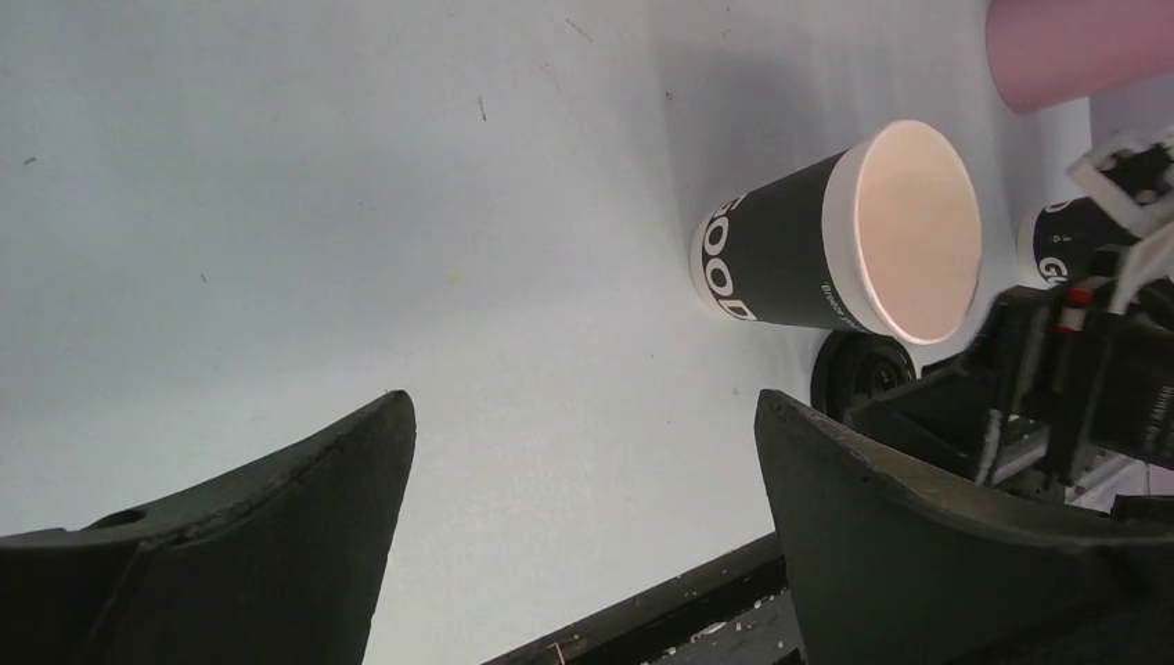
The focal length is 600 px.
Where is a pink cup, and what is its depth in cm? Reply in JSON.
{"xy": [1073, 49], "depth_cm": 43.3}
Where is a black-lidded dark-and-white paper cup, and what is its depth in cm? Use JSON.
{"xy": [842, 250], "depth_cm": 21.9}
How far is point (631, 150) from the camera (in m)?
0.297
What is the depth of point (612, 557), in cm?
29.1
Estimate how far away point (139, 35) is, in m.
0.196
